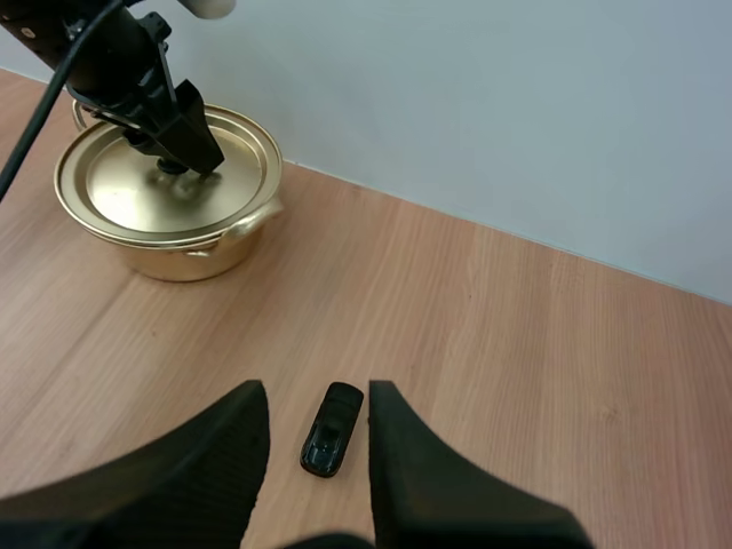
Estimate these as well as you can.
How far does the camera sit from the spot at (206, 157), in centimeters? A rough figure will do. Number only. 32
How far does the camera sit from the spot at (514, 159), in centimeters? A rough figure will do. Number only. 40
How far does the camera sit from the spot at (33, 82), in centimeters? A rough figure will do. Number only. 50
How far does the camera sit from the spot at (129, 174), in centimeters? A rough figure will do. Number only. 34
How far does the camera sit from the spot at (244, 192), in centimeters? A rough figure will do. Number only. 34
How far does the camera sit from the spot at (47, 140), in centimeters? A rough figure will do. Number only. 45
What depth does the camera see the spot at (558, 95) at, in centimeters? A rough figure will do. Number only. 34
